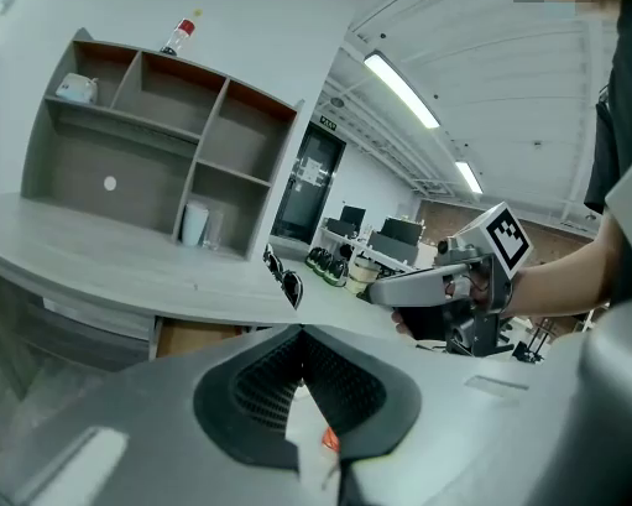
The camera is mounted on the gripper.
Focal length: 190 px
- How much distance separates the camera from pixel x=329, y=178? Report lengths in m. Just the number.
= 3.72
- Distance, pixel x=340, y=389 to pixel x=442, y=194? Report lengths in m. Just the number.
= 6.08
- Estimate the camera's range to pixel x=442, y=194. Report lengths in m. Just the number.
= 4.67
